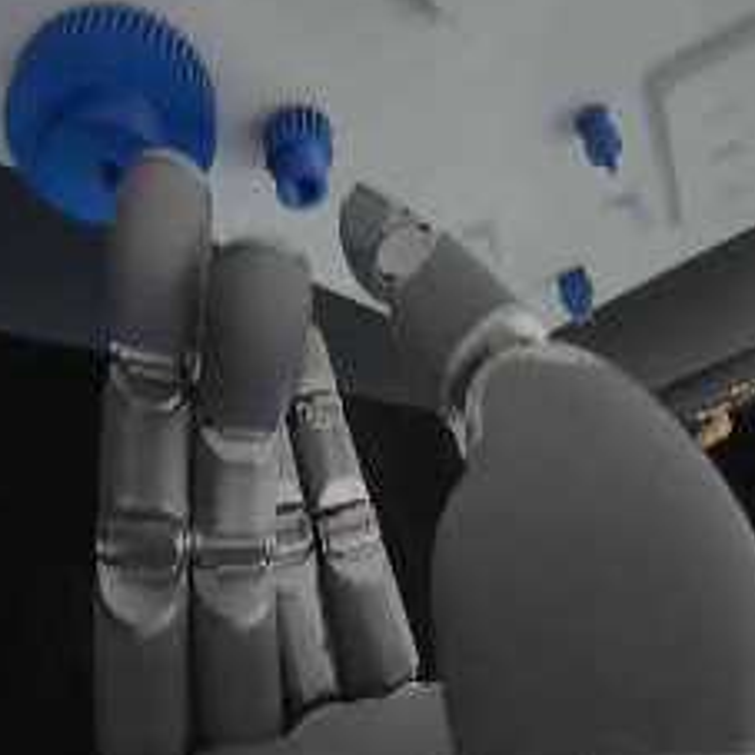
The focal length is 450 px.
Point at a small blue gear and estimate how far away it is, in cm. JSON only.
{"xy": [301, 141], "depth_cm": 11.4}
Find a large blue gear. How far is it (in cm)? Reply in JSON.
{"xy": [98, 101], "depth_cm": 8.1}
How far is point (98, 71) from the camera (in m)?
0.078
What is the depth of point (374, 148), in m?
0.143
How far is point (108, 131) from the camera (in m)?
0.084
